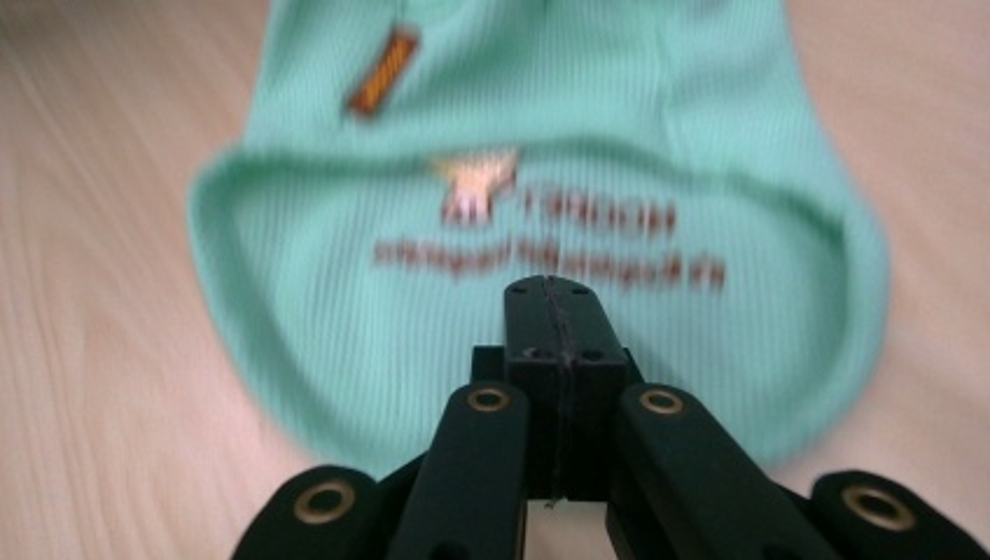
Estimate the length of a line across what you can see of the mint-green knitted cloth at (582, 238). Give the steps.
True span ≈ 19.8 cm
Opposite edges: (192, 238), (881, 238)
Span in pixels = 881 − 192 = 689 px
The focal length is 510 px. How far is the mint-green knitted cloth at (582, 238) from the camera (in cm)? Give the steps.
Distance from the camera = focal length × true span ÷ span in pixels = 510 × 19.8 ÷ 689 = 14.7 cm
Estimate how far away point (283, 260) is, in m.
0.150
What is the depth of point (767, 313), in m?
0.129
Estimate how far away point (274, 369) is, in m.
0.134
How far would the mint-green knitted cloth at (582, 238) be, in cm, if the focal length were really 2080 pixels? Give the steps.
Distance from the camera = focal length × true span ÷ span in pixels = 2080 × 19.8 ÷ 689 = 59.8 cm
